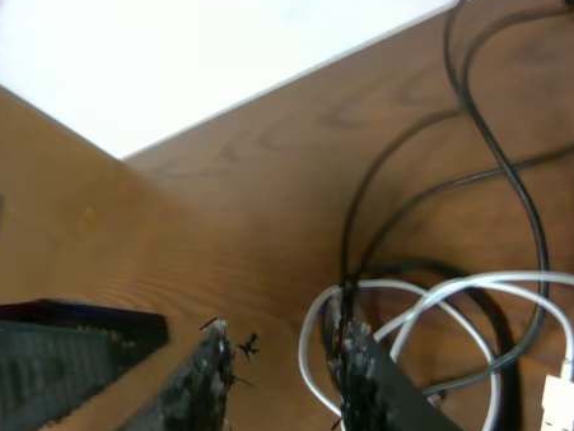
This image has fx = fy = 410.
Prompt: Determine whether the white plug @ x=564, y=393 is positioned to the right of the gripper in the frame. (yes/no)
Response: Yes.

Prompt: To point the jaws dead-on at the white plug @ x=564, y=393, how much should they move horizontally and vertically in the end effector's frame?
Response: 124 mm right; 72 mm down.

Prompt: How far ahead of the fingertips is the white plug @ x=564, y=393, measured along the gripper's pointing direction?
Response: Around 57 mm.

